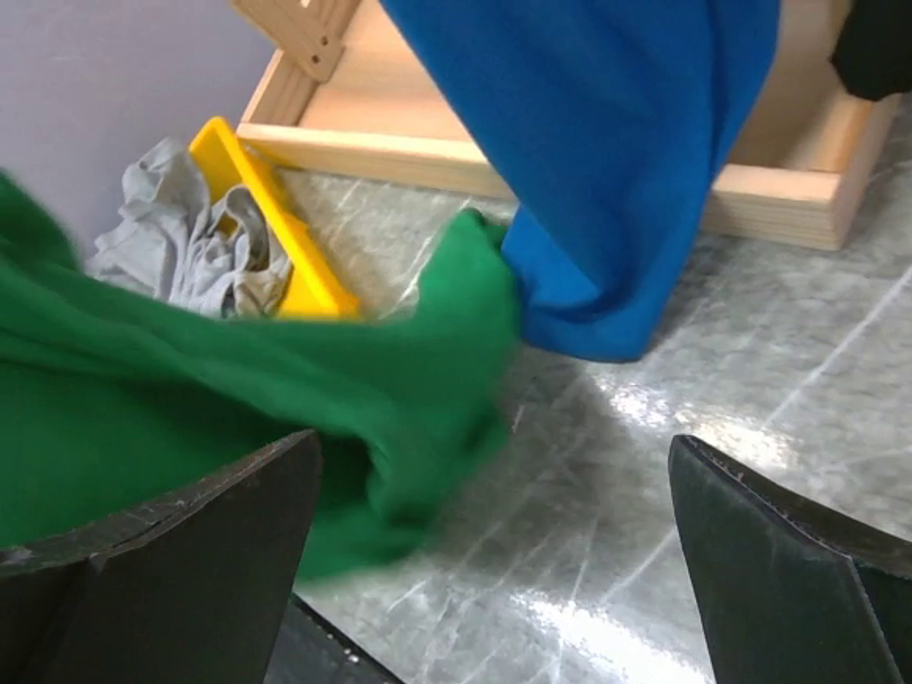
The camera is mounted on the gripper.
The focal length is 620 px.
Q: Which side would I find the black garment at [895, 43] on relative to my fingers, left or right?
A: right
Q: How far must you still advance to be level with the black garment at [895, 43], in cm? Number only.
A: 20.5
